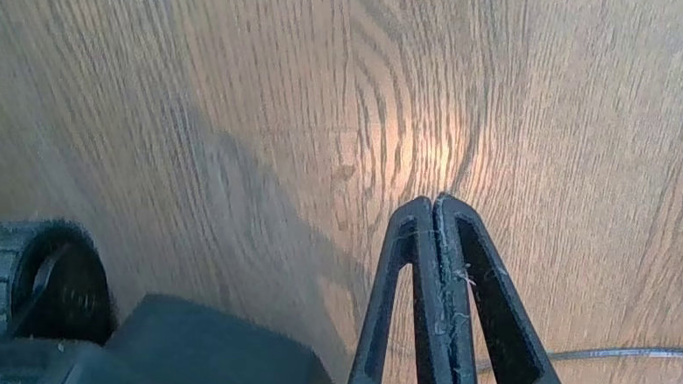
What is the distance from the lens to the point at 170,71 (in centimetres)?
44.5

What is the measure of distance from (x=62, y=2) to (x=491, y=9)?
0.989ft

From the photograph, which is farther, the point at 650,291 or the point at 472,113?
the point at 650,291

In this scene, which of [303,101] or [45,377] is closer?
[45,377]

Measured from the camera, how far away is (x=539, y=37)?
394 millimetres

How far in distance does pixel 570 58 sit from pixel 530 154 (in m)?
0.080

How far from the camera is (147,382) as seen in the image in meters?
0.372

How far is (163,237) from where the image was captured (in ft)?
1.758

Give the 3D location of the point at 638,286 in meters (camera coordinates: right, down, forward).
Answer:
(0.276, 0.088, 0.497)

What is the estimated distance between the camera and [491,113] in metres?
0.428

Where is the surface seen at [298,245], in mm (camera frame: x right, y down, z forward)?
(-39, 50, 521)

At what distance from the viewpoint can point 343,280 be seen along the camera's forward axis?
0.538 meters

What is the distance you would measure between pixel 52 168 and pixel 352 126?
0.865ft

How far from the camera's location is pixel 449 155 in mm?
451

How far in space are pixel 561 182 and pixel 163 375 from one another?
1.107ft

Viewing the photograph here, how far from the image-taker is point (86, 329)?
51.9cm

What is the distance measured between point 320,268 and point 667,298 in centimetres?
33.1

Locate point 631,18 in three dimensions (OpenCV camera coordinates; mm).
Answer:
(198, -119, 379)

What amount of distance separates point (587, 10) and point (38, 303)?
1.513 feet

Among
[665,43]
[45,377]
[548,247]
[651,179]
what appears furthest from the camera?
[548,247]

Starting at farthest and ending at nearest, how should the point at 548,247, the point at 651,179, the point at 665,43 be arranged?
the point at 548,247
the point at 651,179
the point at 665,43

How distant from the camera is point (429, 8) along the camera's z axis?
1.294ft

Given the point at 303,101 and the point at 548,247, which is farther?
the point at 548,247
